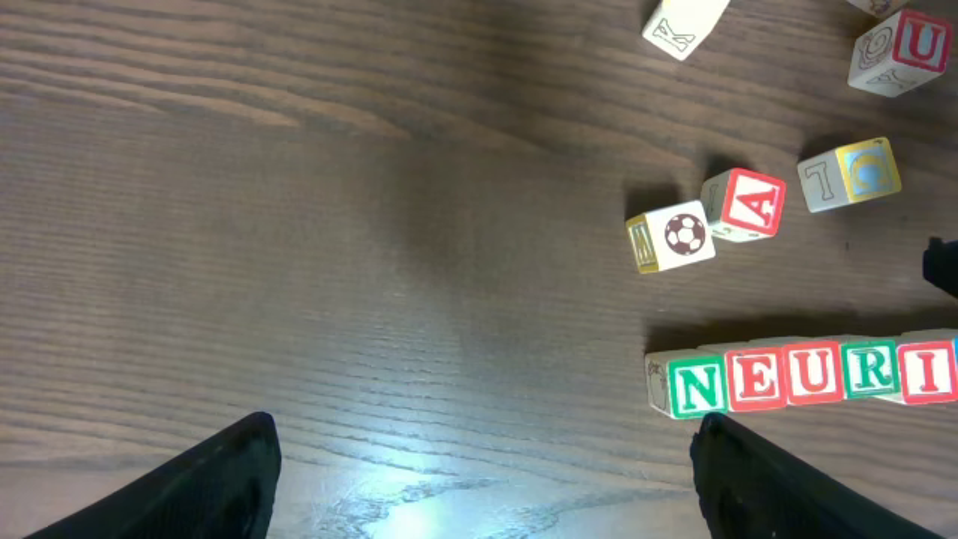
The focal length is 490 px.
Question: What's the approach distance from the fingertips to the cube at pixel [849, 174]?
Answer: ~0.17 metres

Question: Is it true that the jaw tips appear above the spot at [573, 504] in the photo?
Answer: yes

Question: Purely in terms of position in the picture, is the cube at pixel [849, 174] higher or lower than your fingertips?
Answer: higher

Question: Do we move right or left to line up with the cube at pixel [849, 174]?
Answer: right

